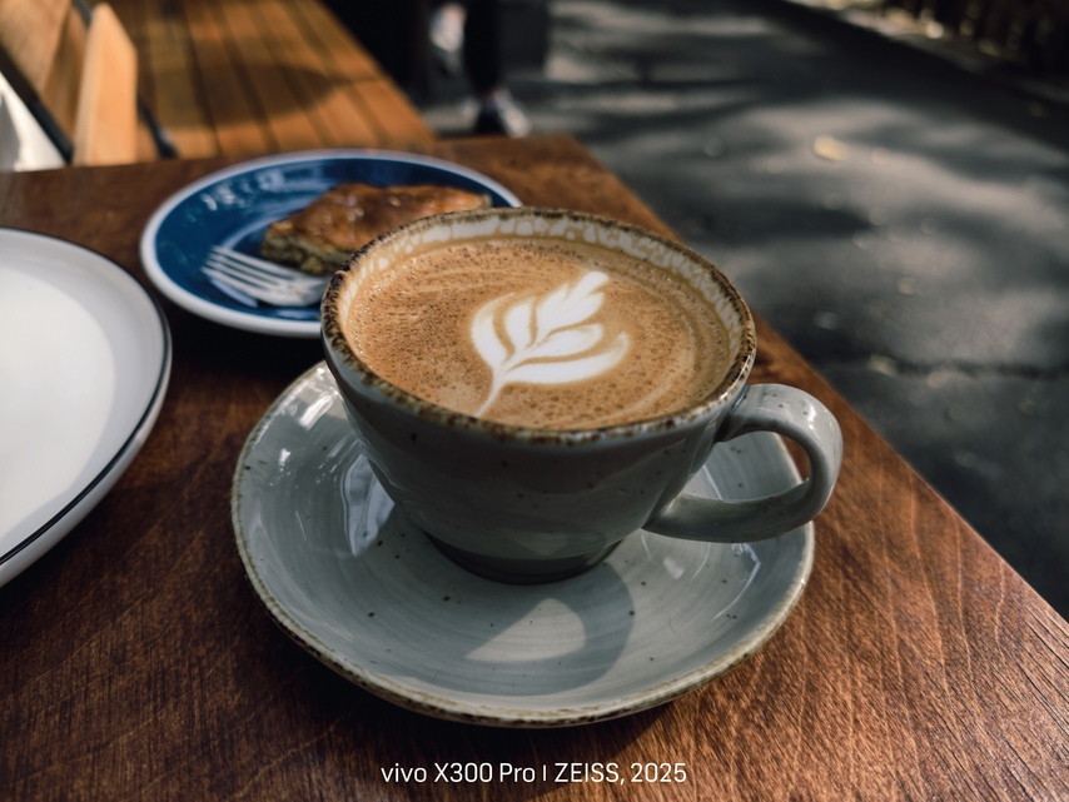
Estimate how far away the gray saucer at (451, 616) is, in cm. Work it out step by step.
Edges: (230, 488), (810, 576)
True span ~ 17.1 cm
Span in pixels = sqrt((810 - 230)**2 + (576 - 488)**2) = 587 px
Focal length ~ 740 px
Depth = focal length * true span / span in pixels = 740 * 17.1 / 587 = 21.6 cm
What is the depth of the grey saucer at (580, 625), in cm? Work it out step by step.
Edges: (230, 497), (806, 583)
True span ~ 17.0 cm
Span in pixels = sqrt((806 - 230)**2 + (583 - 497)**2) = 582 px
Depth = focal length * true span / span in pixels = 740 * 17.0 / 582 = 21.6 cm
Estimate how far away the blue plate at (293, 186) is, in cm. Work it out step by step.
Edges: (140, 258), (520, 203)
True span ~ 16.2 cm
Span in pixels = sqrt((520 - 140)**2 + (258 - 203)**2) = 384 px
Depth = focal length * true span / span in pixels = 740 * 16.2 / 384 = 31.2 cm
